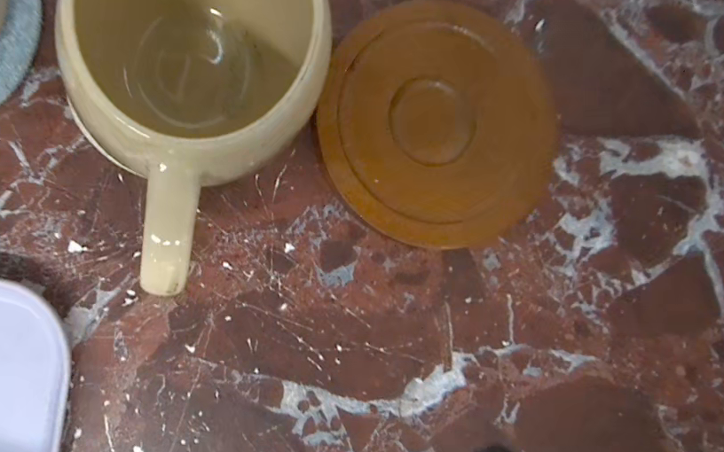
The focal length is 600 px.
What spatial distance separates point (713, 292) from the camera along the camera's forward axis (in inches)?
13.32

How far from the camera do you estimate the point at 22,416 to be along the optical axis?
0.807 feet

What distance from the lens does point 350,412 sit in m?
0.290

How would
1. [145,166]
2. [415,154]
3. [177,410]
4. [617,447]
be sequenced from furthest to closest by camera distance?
[617,447] > [415,154] > [177,410] > [145,166]

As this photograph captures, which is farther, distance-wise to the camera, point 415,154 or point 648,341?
point 648,341

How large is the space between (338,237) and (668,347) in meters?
0.155

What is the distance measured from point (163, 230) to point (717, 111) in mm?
280

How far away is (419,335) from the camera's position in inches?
11.80

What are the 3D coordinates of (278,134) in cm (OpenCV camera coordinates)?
(-2.8, -2.8, 19.8)

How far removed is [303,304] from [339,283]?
0.74 inches

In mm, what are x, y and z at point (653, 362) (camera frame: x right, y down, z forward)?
(122, 54, 329)

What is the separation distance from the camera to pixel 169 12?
243 millimetres

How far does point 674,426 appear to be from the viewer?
33.1 cm

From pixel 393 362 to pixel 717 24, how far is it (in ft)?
0.733

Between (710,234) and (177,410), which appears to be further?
(710,234)

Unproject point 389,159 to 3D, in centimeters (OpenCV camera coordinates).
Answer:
(0.9, -2.9, 28.7)

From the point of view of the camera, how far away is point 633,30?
33.3 centimetres

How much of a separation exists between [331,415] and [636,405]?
13.7 cm

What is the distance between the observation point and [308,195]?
0.287 meters

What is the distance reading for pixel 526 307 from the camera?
0.314m

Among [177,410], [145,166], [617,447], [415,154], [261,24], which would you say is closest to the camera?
[145,166]

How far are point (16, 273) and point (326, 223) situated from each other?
0.144m

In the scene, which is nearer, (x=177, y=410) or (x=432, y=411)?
(x=177, y=410)
